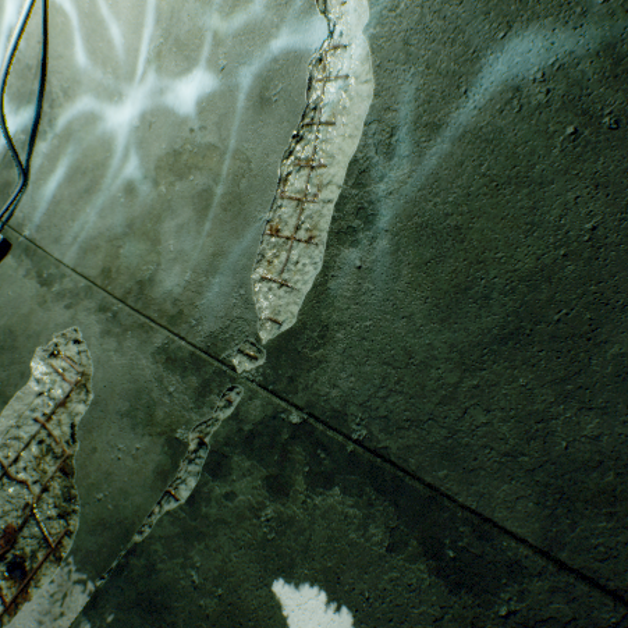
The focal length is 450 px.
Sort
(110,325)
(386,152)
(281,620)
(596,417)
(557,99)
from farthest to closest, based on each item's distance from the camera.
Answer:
1. (110,325)
2. (386,152)
3. (281,620)
4. (557,99)
5. (596,417)

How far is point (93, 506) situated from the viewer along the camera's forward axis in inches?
71.2

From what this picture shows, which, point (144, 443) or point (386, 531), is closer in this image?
point (386, 531)

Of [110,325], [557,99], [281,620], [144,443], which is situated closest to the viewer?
[557,99]

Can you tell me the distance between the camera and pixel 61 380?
7.57ft

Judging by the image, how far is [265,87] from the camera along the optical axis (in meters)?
1.92

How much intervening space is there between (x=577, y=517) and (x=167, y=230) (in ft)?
6.95

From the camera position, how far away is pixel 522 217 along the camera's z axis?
124 centimetres

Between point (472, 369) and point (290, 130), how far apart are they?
123 cm

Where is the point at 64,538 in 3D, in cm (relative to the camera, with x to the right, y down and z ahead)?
(-98, 88, 178)

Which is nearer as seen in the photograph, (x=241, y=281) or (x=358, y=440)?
(x=358, y=440)

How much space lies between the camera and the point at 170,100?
2355 millimetres

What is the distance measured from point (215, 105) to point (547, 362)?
1.87 m

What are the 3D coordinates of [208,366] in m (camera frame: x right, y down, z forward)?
(-0.45, 0.22, 1.91)

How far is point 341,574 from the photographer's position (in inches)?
49.8

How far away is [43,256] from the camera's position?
2798 mm

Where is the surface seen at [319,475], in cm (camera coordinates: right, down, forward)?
(2, 51, 144)

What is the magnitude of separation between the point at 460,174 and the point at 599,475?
2.94 ft

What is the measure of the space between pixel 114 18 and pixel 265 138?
4.54ft

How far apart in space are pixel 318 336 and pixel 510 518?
824mm

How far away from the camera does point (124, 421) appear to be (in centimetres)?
199

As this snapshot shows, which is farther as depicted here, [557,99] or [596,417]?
[557,99]

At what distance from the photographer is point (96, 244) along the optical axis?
2.63 meters
